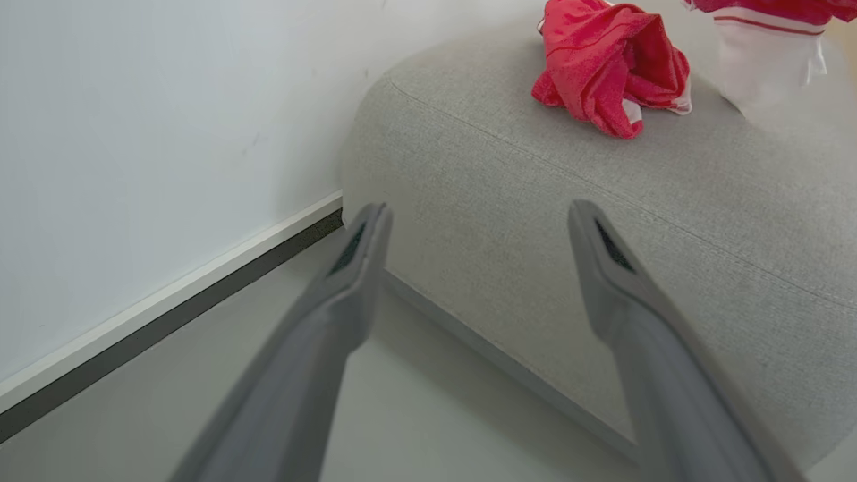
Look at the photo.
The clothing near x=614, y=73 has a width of 0.107 meters.
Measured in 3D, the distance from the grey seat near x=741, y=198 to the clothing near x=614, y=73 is 0.148 meters.
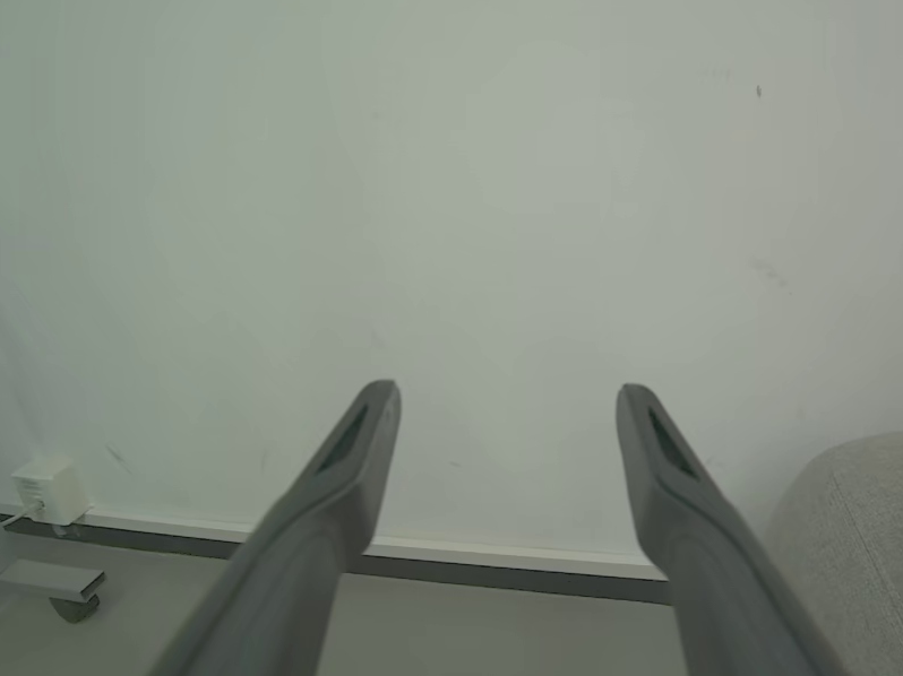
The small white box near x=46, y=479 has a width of 0.095 meters.
